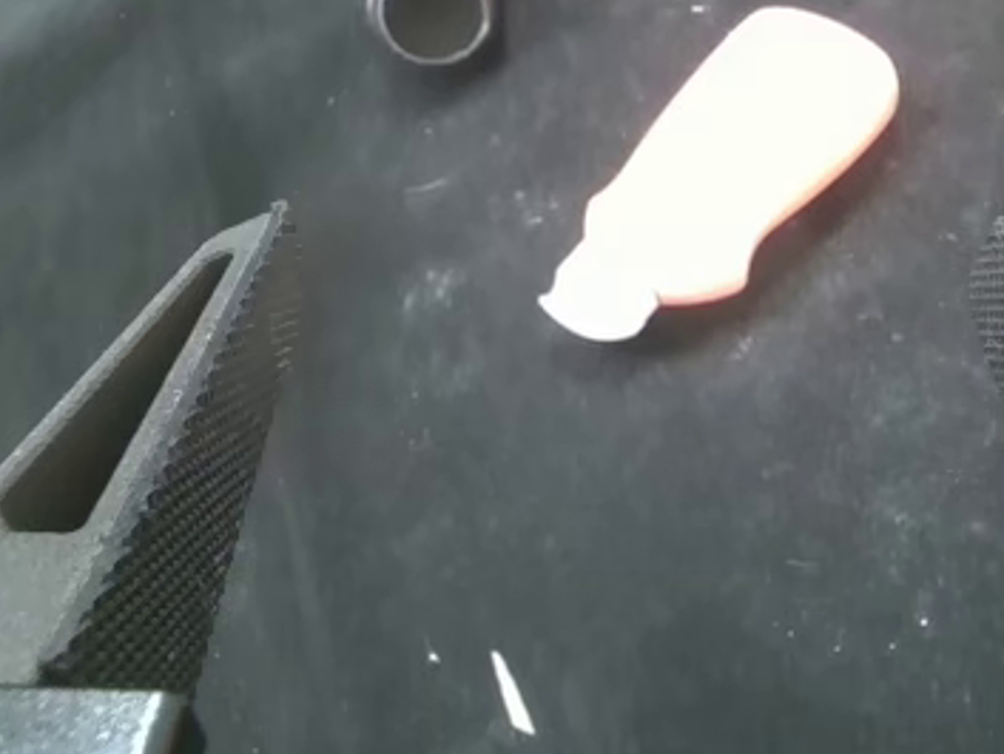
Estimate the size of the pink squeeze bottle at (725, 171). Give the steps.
Physical span: about 11.9 cm
Opposite edges: (580, 334), (853, 28)
Span in pixels = sqrt((853 - 580)^2 + (334 - 28)^2) = 410 px
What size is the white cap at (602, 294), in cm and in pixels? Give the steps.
Physical span: about 2.4 cm
Opposite edges: (576, 334), (624, 263)
Span in pixels = sqrt((624 - 576)^2 + (334 - 263)^2) = 86 px
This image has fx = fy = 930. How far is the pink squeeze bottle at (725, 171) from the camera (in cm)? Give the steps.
Depth = focal length * physical span / span in pixels = 930 * 11.9 / 410 = 27.0 cm
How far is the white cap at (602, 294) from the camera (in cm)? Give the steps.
Depth = focal length * physical span / span in pixels = 930 * 2.4 / 86 = 26.0 cm
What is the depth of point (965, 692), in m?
0.195
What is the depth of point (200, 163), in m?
0.387
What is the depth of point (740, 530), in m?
0.230
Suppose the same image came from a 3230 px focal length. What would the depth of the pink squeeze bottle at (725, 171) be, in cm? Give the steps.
Depth = focal length * physical span / span in pixels = 3230 * 11.9 / 410 = 93.7 cm
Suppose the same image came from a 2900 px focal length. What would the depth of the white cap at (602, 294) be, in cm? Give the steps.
Depth = focal length * physical span / span in pixels = 2900 * 2.4 / 86 = 80.9 cm
